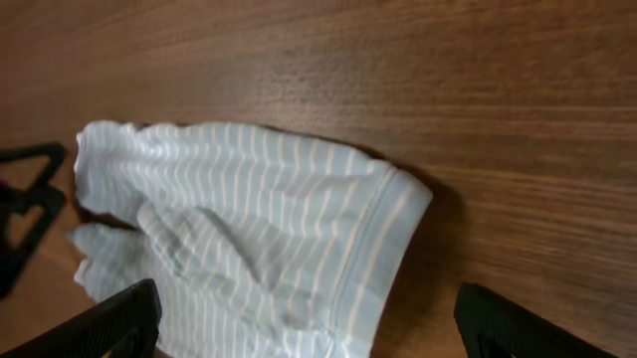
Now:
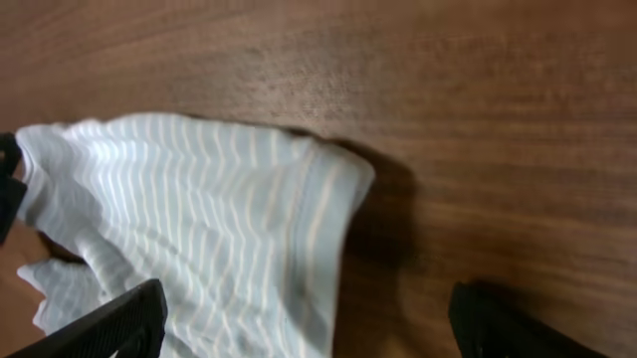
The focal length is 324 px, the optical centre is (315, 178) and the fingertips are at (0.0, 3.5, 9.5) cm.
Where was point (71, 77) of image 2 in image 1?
[124, 72]
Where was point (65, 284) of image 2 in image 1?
[110, 247]
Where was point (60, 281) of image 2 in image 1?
[105, 244]
